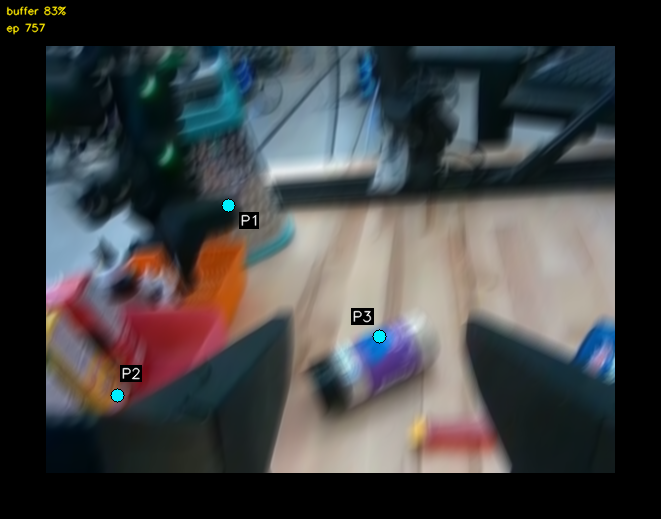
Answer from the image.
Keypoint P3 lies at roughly 335 mm from the camera.
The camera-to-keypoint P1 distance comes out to 355 mm.
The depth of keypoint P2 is 368 mm.
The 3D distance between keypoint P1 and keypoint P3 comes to 177 mm.
